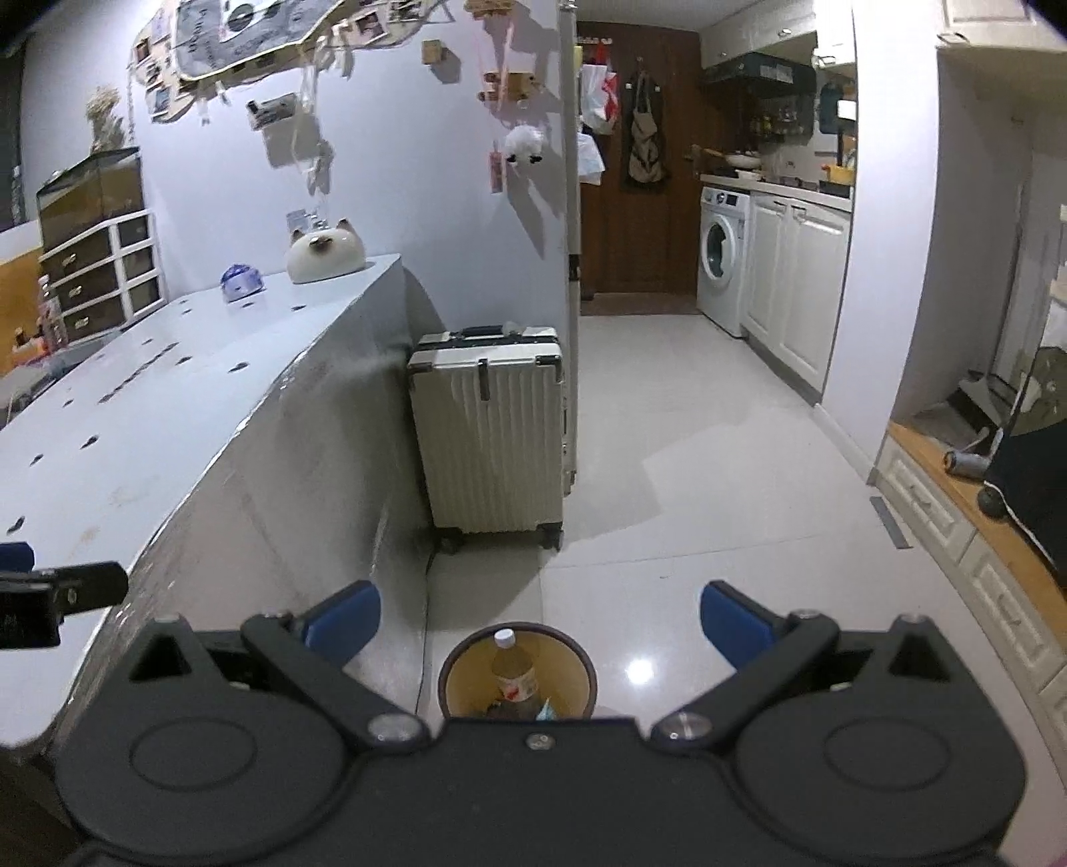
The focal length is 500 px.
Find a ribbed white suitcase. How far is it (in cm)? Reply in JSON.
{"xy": [487, 389], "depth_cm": 107.6}
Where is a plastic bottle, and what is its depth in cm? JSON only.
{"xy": [513, 666], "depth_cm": 79.8}
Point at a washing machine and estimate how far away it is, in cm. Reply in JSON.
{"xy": [724, 209], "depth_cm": 241.1}
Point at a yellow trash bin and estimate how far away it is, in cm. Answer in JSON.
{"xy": [565, 669], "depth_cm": 80.7}
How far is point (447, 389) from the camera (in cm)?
107.2
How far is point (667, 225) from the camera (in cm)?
298.7
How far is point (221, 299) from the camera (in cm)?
94.4
